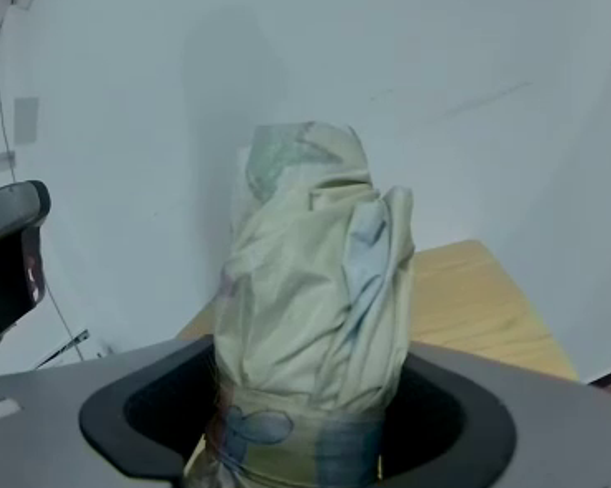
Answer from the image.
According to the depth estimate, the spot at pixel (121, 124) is 20.9 inches from the camera.
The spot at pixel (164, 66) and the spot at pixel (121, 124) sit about 8.5 inches from each other.
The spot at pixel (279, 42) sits 14.8 inches from the camera.
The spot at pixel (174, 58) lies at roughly 16.9 inches from the camera.
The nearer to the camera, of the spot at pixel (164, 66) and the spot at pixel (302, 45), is the spot at pixel (302, 45).
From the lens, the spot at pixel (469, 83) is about 13.0 inches away.
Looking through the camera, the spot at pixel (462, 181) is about 15.8 inches away.
